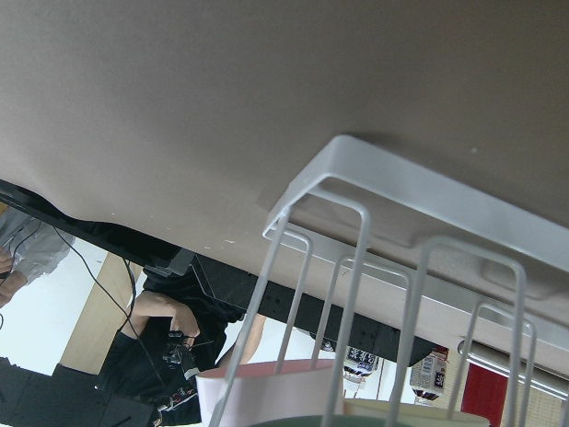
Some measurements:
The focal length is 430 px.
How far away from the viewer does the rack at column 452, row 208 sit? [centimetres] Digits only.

13.4

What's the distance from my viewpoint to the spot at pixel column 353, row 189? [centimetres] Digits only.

16.4

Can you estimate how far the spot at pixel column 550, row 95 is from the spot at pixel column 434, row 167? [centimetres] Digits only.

4.8

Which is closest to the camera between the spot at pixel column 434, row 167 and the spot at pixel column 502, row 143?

spot at pixel column 502, row 143

